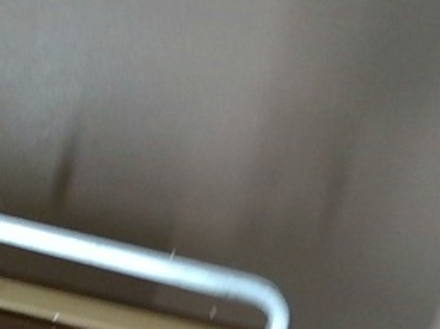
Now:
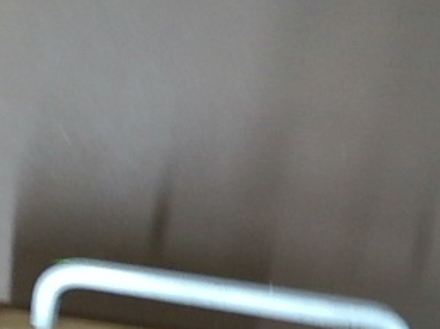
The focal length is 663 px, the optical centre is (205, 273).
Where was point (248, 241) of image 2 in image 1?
[152, 204]
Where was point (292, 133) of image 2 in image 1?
[205, 99]
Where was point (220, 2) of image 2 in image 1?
out of view
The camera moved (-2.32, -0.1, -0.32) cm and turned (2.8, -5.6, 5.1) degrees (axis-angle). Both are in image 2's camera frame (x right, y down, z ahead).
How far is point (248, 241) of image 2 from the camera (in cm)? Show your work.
Match in image 1: (152, 204)
Lens distortion: small
Corrected for the turn = (152, 204) rotated by (-2.8, 5.6, -5.1) degrees = (212, 239)
Shift in x = 212 - 248 = -36 px
Pixels from centre = 212 - 205 = 7 px
Depth = (focal length * move right - pixels from centre * move ahead) / shift = (663 * (-2.32) - 7 * (-0.32)) / (-36) = (-1538.16 - (-2.24)) / (-36) = -1535.92 / (-36) = 42.7 cm
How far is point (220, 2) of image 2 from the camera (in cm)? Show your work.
Match in image 1: out of view, so can't triangulate
Depth ≈ 39.1 cm
